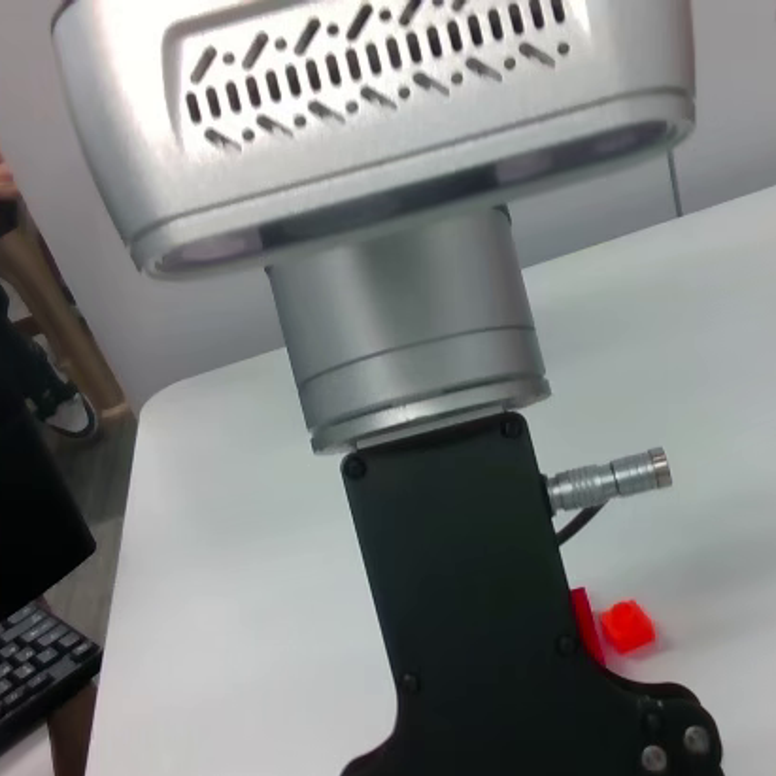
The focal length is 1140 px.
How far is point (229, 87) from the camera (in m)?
0.19
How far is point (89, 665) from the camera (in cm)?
83.4
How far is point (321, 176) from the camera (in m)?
0.19
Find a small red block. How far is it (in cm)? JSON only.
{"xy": [629, 627], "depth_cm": 42.6}
